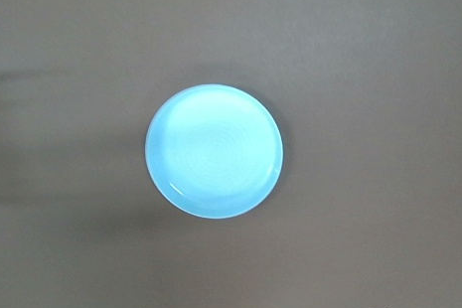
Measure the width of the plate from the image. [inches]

7.3

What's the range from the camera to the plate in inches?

21.0

